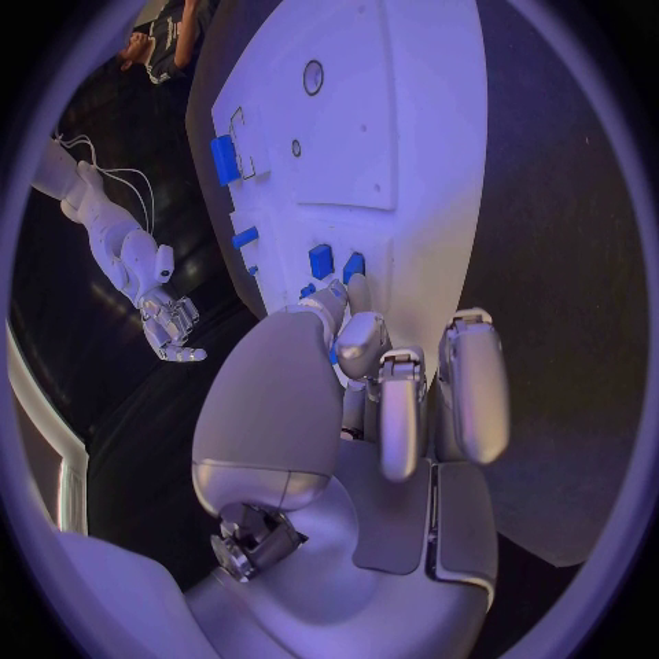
**Could you estimate how far the spot at pixel column 286, row 294 is from the camera?**
Roughly 30.3 centimetres from the viewpoint.

**How far does the camera sit from the spot at pixel column 262, row 146?**
It's 16.4 centimetres away.

**Which sits in front relative to the camera, the spot at pixel column 386, row 158 or the spot at pixel column 297, row 206?**
The spot at pixel column 386, row 158 is closer.

